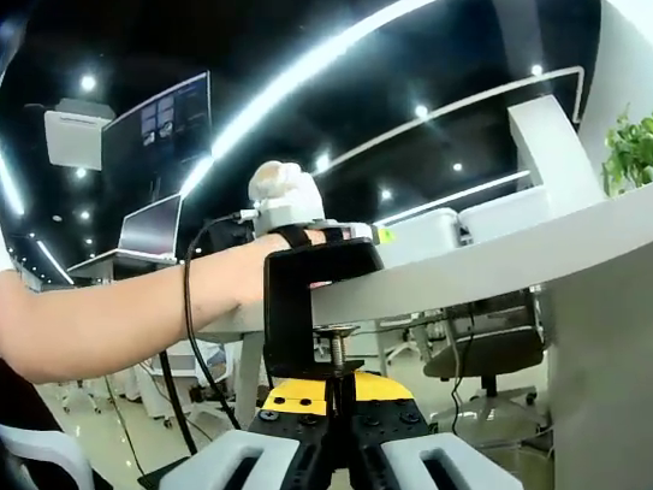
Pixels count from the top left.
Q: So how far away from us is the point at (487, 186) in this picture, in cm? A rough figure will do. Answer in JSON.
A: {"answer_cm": 439}
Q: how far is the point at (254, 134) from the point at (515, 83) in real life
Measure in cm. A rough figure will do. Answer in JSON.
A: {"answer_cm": 345}
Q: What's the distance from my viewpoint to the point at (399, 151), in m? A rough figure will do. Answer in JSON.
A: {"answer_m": 3.64}
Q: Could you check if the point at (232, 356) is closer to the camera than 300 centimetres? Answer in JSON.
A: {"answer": true}
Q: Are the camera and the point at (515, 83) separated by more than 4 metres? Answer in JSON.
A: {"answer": false}
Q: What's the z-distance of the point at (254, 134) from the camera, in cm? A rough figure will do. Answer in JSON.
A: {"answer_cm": 312}
